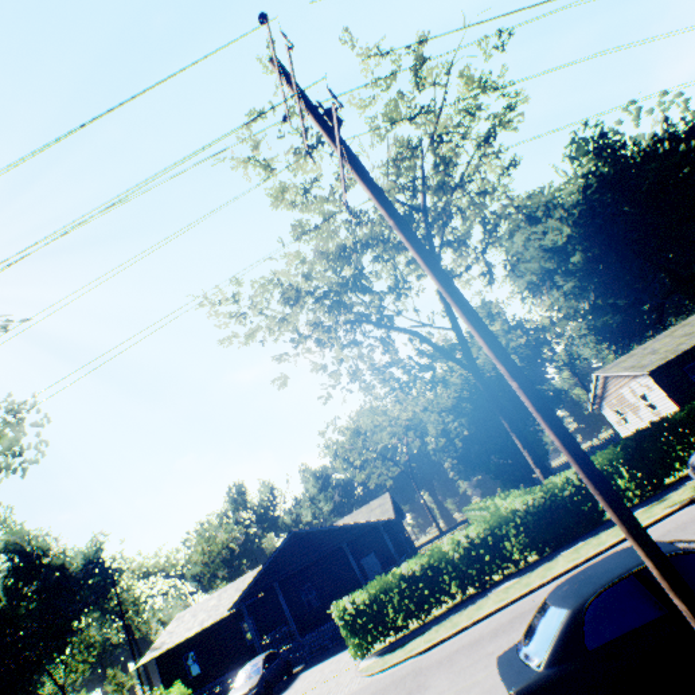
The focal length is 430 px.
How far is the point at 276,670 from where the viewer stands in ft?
66.6

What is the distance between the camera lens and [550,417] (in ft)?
17.7

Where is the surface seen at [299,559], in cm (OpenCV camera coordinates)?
(-304, 1331, 2606)

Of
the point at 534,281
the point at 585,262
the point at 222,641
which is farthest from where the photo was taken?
the point at 534,281

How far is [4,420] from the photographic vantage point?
55.3 feet

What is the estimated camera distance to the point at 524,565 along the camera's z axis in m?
17.0

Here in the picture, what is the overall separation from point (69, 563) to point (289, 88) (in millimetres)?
90947

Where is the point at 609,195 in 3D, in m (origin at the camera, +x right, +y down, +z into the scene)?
(32.02, -18.43, 54.90)

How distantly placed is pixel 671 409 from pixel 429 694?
29281mm

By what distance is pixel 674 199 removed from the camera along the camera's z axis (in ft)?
169

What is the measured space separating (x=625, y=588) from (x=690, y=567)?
76cm

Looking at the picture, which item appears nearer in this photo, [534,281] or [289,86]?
[289,86]

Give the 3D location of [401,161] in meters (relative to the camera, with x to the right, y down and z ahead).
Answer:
(2.34, -8.12, 19.55)

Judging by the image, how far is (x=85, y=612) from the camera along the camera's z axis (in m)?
74.1

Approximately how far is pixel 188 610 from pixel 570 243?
57.4 metres

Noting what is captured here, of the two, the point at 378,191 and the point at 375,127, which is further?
the point at 375,127

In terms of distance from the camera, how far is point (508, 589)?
1427cm

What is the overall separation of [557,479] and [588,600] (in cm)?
1345

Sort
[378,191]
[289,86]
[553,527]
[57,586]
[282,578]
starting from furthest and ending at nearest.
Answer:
[57,586]
[282,578]
[553,527]
[289,86]
[378,191]

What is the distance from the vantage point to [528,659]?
210 inches

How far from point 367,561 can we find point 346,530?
5538 millimetres

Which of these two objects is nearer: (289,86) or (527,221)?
(289,86)

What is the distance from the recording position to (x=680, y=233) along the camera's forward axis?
49646 millimetres
